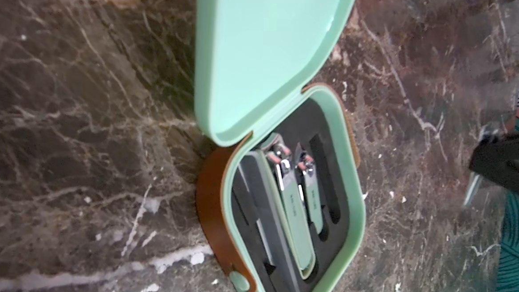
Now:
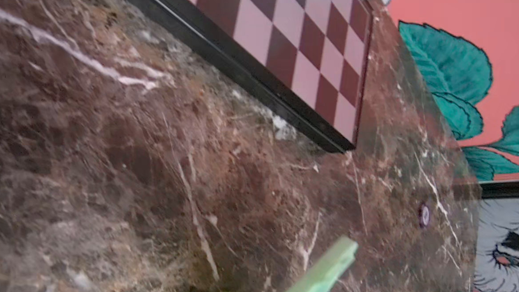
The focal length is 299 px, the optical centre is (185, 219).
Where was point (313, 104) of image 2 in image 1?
out of view
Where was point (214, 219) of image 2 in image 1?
out of view
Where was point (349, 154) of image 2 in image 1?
out of view
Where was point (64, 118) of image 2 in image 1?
out of view
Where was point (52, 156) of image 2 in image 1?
out of view
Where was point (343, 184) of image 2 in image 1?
out of view
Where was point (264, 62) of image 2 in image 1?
out of view
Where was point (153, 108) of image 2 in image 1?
out of view
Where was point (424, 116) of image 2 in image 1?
out of view
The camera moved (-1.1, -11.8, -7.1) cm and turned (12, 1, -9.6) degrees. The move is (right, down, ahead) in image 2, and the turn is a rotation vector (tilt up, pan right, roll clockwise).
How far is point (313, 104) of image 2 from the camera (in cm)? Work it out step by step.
Match in image 1: out of view, so can't triangulate
Depth by eye ≈ 24.1 cm
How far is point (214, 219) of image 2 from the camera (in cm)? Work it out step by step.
Match in image 1: out of view, so can't triangulate
Depth by eye ≈ 21.8 cm
